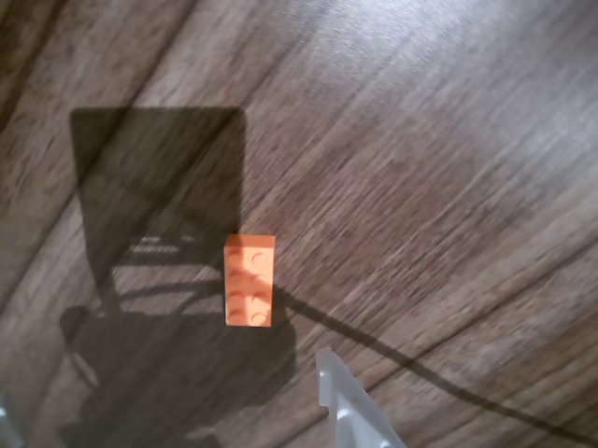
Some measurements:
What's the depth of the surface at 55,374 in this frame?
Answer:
14.8 cm.
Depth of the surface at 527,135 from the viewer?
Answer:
10.7 cm.
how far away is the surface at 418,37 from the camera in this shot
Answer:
9.7 cm.
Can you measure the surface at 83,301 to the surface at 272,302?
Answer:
7.7 cm.
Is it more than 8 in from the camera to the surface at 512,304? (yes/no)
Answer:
No.
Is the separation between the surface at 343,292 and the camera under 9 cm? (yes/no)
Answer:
No.
